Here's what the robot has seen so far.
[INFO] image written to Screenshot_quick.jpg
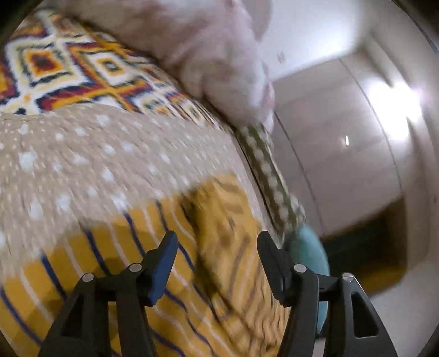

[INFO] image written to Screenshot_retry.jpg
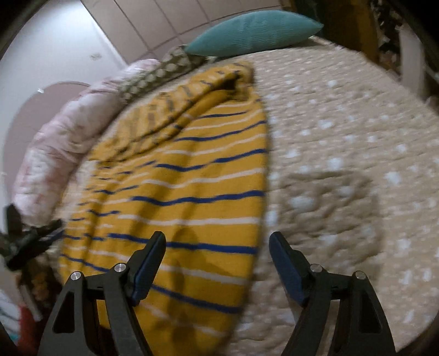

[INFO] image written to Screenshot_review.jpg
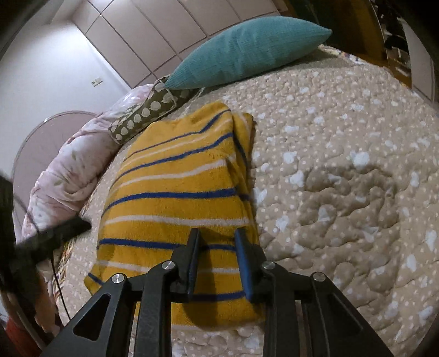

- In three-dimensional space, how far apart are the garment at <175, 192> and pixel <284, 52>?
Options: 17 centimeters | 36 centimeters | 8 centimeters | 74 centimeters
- 36 centimeters
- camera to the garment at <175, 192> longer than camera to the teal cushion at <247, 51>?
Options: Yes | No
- No
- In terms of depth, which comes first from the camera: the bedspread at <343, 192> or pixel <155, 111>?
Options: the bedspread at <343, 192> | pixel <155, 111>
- the bedspread at <343, 192>
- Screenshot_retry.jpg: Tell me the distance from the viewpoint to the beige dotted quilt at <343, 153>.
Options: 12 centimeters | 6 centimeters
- 12 centimeters
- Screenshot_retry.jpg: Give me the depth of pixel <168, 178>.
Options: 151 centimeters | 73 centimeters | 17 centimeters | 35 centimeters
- 17 centimeters
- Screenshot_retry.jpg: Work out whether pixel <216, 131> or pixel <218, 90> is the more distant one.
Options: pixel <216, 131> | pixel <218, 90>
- pixel <218, 90>
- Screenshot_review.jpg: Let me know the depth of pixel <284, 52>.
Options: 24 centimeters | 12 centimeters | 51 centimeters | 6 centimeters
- 24 centimeters
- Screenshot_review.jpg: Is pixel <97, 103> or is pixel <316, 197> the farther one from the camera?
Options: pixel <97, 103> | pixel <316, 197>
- pixel <97, 103>
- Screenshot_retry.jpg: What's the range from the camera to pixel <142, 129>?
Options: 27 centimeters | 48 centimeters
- 27 centimeters
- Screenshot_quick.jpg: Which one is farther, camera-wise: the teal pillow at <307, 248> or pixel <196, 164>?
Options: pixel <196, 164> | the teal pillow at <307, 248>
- the teal pillow at <307, 248>
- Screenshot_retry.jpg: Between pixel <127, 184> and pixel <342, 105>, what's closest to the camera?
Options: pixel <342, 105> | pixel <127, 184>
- pixel <342, 105>
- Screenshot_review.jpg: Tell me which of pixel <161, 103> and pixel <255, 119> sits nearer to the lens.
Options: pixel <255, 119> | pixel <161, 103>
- pixel <255, 119>
